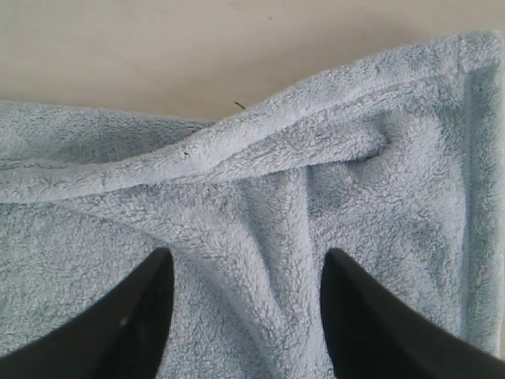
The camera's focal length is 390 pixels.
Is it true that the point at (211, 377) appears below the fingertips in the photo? yes
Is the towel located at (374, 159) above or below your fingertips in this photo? above
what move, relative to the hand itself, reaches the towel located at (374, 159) right 7.2cm, then up 0.1cm, then forward 11.0cm
